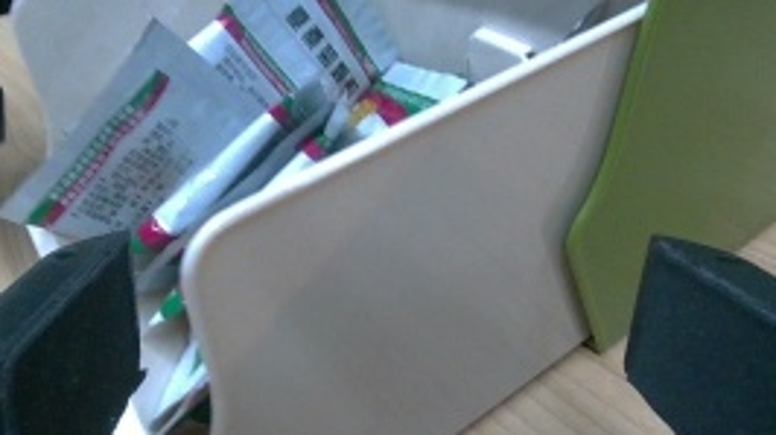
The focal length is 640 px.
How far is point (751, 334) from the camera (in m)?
0.07
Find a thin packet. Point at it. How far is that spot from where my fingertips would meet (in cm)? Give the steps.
Where the fingertips would meet: pixel (370, 278), depth ~ 11.2 cm
Thin packet: pixel (167, 112), depth ~ 18.7 cm
Ahead = object depth - fingertip depth = 18.7 - 11.2 = 7.5 cm
Right of the fingertips ~ -5.4 cm
Down from the fingertips ~ -4.5 cm
Total distance = sqrt(ahead**2 + right**2 + down**2) = sqrt(7.5**2 + (-5.4)**2 + (-4.5)**2) = 10.3 cm
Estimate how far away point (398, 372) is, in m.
0.14
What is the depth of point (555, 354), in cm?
18.9
